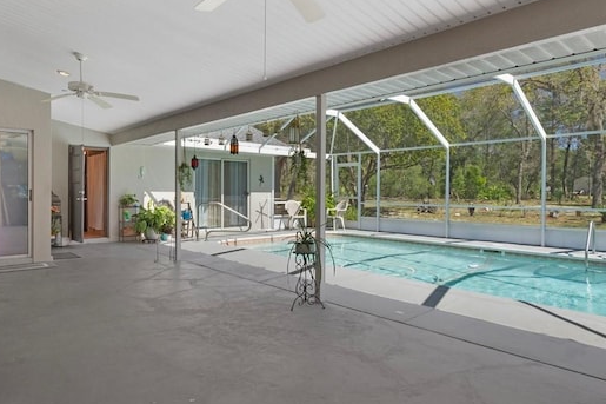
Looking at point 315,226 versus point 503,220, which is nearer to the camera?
point 315,226

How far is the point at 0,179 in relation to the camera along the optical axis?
705 centimetres

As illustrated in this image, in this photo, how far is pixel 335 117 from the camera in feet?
38.7

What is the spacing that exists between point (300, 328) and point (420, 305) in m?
1.53

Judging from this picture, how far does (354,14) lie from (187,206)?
334 inches

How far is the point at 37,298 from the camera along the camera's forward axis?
195 inches

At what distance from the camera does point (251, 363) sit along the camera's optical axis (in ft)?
10.6

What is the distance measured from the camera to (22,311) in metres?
4.44

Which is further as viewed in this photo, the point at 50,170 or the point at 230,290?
the point at 50,170

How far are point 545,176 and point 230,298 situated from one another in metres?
7.81

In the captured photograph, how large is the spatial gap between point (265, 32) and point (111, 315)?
3.27 meters

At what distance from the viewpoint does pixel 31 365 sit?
3093 millimetres

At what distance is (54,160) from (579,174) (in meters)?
12.4

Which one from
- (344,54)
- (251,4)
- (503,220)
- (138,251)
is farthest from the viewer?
(503,220)

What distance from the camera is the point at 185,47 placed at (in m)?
4.86

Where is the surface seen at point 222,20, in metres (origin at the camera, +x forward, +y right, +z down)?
(4.10, -0.78, -1.76)

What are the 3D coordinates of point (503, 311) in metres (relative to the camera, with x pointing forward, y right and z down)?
(4.62, 2.09, 1.14)

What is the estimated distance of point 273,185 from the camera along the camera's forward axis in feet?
43.6

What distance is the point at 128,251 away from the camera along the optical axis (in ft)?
28.8

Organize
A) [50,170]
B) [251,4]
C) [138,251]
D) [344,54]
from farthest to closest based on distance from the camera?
[138,251]
[50,170]
[344,54]
[251,4]

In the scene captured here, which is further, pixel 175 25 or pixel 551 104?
pixel 551 104

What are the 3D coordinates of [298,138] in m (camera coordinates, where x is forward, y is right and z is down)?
(5.47, -0.06, -0.81)

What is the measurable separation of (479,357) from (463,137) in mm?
11750
